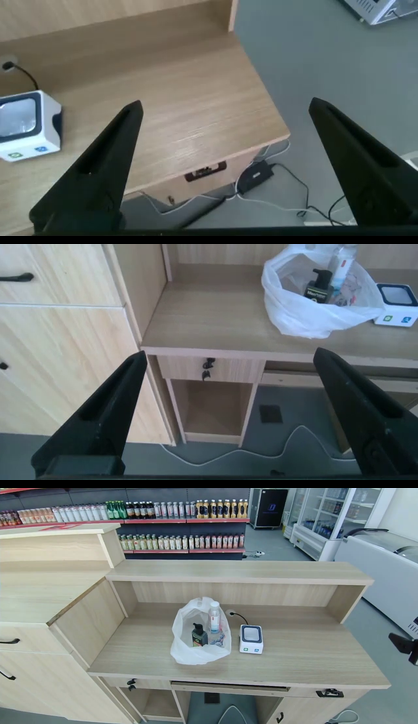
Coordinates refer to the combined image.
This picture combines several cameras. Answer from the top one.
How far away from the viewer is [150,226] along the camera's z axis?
1.01 metres

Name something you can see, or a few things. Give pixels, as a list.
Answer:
- scanner (27, 125)
- floor (274, 190)
